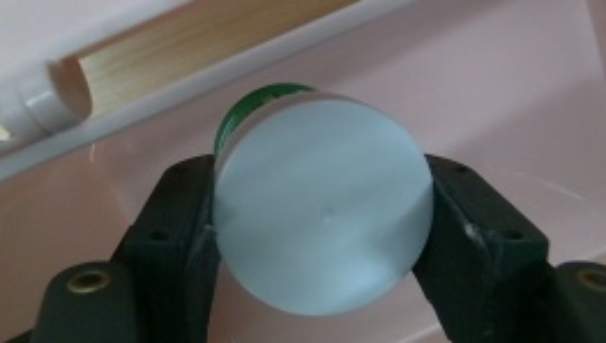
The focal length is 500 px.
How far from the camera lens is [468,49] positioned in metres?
0.203

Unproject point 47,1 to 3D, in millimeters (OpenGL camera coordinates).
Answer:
(-42, 28, -78)

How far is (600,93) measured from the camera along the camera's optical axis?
219 millimetres

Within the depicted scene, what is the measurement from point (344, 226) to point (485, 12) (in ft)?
0.479

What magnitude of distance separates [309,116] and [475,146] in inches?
5.75

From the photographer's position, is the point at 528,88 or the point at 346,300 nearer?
the point at 346,300

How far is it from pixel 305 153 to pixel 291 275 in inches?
0.88

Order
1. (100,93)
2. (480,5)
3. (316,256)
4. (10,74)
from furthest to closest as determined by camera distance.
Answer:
(480,5)
(100,93)
(316,256)
(10,74)

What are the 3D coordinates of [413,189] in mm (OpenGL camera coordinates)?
(20, -3, -91)

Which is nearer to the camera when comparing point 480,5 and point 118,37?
point 118,37

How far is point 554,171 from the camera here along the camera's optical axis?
0.225 m

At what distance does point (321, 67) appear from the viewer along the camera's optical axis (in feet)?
0.635

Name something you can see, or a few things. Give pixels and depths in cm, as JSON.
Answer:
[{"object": "hinge", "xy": [3, 118], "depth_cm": 6.1}, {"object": "cylindrical jar", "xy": [321, 217], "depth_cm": 9.0}]

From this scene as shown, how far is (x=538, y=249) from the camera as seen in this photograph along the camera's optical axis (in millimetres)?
75

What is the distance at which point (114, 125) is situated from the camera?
67 millimetres

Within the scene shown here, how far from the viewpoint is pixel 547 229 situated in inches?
9.10

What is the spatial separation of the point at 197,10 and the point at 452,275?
5.32 inches

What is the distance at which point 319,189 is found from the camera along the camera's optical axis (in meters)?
0.089
